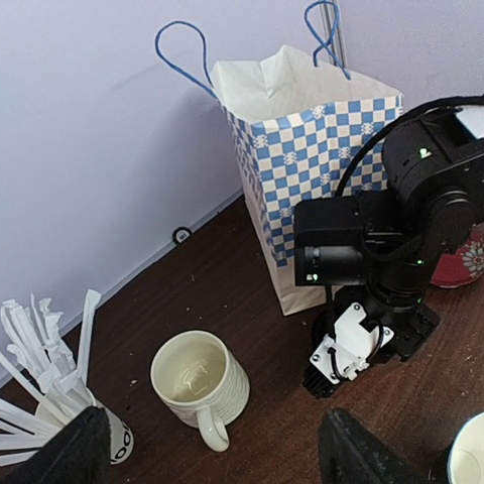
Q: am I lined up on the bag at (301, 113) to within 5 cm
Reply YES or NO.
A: NO
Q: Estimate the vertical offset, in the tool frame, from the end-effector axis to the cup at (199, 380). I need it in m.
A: It's 0.234 m down.
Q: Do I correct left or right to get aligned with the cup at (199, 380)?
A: Left!
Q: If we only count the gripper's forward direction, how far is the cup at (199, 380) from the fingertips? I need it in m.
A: Around 0.246 m to go.
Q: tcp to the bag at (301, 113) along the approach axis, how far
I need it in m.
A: Approximately 0.234 m.
